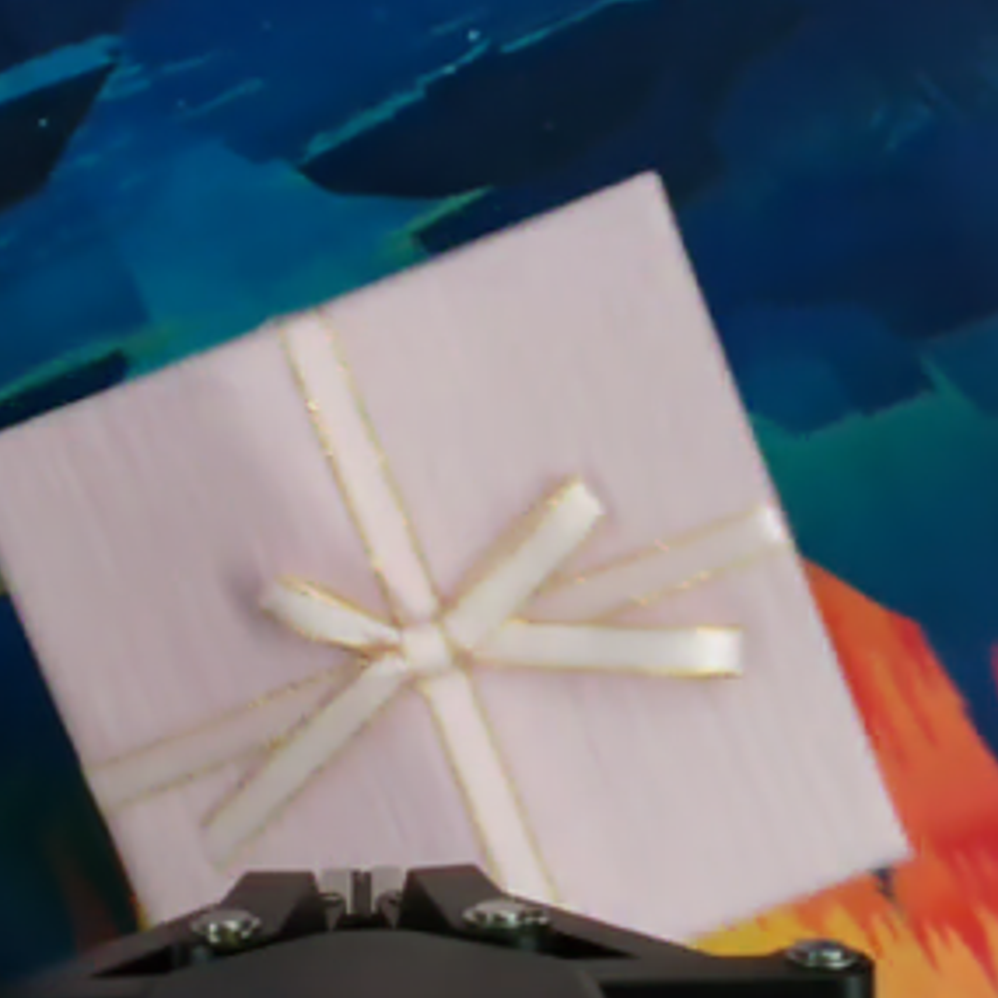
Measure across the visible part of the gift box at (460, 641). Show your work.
Actual size ≈ 14.4 cm
Edge pixels: (92, 788), (778, 515)
Size in the image = √((778 - 92)² + (788 - 515)²) = 738 px
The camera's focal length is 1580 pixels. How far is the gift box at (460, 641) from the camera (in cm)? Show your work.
Depth = focal length · actual size / size in the image = 1580 · 14.4 / 738 = 30.8 cm
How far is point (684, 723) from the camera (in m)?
0.308
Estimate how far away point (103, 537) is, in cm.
29.3
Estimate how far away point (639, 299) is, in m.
0.312
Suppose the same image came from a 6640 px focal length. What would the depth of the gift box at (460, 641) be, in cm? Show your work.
Depth = focal length · actual size / size in the image = 6640 · 14.4 / 738 = 129.6 cm
